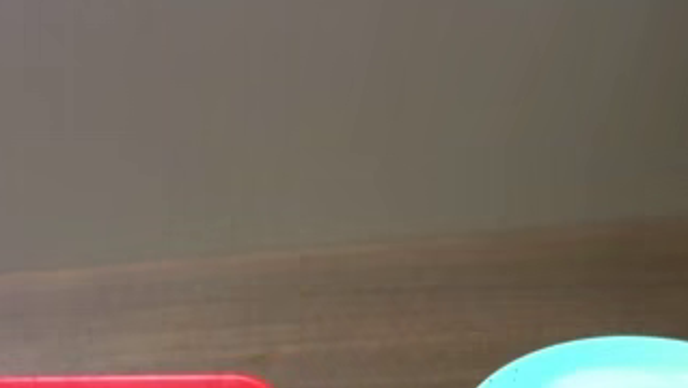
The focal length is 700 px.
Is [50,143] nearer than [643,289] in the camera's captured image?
No

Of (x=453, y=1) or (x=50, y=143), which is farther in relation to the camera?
(x=50, y=143)

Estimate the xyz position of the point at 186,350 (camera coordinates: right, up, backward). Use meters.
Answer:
(-0.112, -0.113, -0.514)

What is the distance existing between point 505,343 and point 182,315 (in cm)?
26.3

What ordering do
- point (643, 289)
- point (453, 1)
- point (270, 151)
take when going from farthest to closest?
point (270, 151), point (453, 1), point (643, 289)

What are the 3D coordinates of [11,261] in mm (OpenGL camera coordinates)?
(-318, -68, -716)

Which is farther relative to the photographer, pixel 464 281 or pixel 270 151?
pixel 270 151

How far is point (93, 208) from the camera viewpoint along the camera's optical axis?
67.8 cm

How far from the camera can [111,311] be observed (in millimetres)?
594

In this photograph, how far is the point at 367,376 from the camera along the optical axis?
1.450ft

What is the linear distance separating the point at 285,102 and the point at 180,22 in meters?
0.104

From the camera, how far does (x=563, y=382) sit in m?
0.365

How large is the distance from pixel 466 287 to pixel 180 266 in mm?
275

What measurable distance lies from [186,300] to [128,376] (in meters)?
0.131

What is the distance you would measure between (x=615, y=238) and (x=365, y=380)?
0.856ft

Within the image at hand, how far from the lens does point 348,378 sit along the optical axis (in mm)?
444

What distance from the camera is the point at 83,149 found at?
0.658 metres

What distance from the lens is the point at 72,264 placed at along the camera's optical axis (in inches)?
27.79

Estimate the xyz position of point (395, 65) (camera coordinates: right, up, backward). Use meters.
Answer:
(0.044, 0.104, -0.581)

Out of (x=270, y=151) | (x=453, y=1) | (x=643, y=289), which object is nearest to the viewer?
(x=643, y=289)

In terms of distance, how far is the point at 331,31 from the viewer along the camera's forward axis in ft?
1.906

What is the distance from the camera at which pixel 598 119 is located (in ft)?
1.858

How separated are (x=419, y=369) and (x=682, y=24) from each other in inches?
13.34
